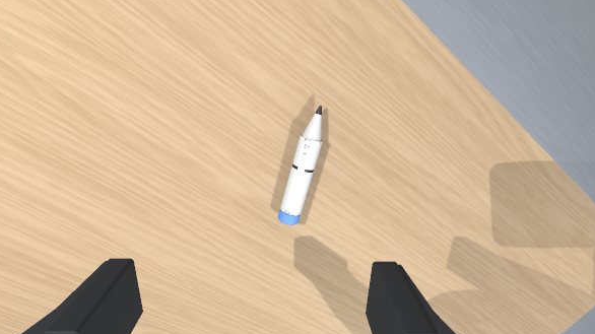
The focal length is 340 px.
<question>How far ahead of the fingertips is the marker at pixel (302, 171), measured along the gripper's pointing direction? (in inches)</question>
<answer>Still 4.7 in.</answer>
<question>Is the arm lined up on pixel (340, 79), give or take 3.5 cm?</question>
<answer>No</answer>
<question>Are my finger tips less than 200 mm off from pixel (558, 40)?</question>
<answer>No</answer>
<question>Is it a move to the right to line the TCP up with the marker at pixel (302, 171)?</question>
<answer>Yes</answer>
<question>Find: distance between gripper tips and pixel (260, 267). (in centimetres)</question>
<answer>15.3 cm away.</answer>
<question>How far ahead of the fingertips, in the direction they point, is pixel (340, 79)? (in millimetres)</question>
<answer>Roughly 136 mm ahead of the tips.</answer>
